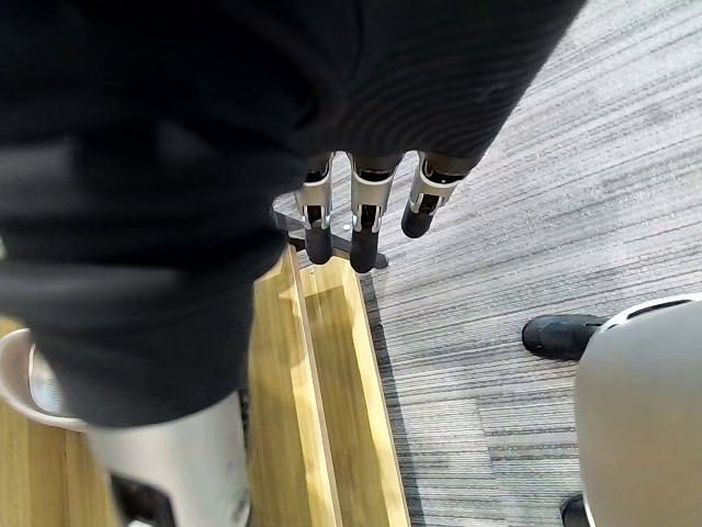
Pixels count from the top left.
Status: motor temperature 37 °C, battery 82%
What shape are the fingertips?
Rounded and elongated
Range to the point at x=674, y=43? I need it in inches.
17.9 inches
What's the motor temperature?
The motor temperature is 37 °C.
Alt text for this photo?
Robotic fingers hang above a wooden surface and a grey striped carpet.
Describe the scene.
Dark-tipped metallic robot fingers reach down from a black hand or sleeve at the top of the view. Below are a light wooden surface on the left, with part of a pale round container on it, and a grey streaked carpet on the right. A smooth pale rounded part pokes in at the right edge.
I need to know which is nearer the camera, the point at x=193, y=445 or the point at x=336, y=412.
the point at x=193, y=445
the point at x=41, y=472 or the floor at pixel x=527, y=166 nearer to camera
the point at x=41, y=472
